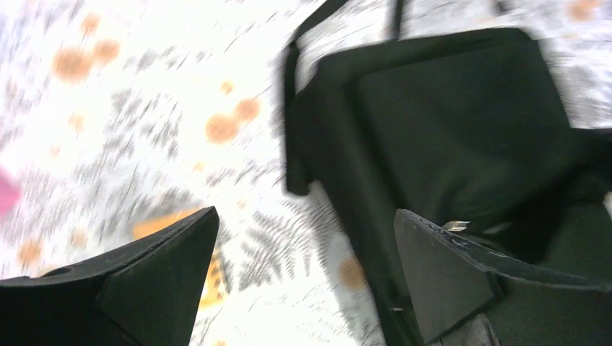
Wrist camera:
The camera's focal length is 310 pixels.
(1) Distance, please: fingertips to the bag near (430, 132). In cm, please.
Solution: 16.3
